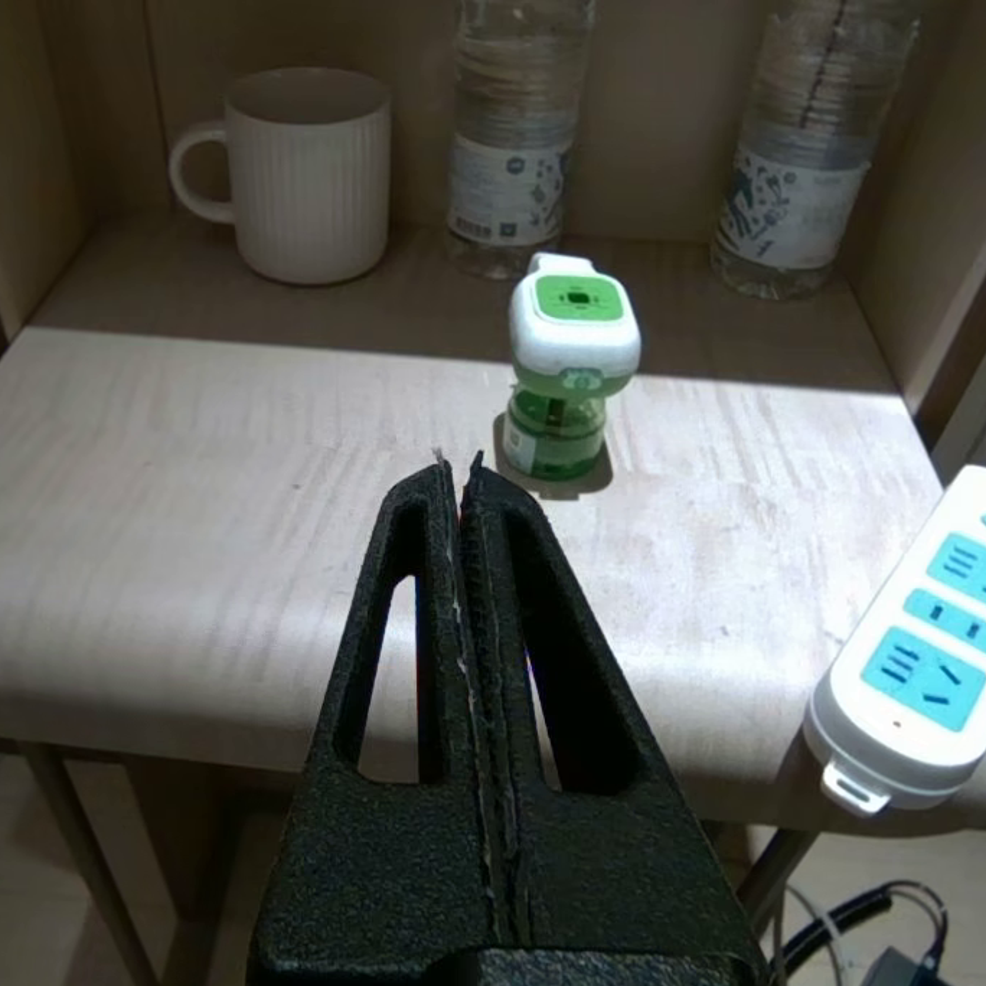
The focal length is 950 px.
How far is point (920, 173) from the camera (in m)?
0.48
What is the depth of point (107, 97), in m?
0.56
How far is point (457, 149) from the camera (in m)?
0.51
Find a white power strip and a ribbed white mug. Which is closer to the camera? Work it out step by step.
White power strip: at (908, 704), depth ≈ 30.5 cm
Ribbed white mug: at (338, 170), depth ≈ 50.7 cm
Depths: 30.5 < 50.7
Closer to the camera: white power strip
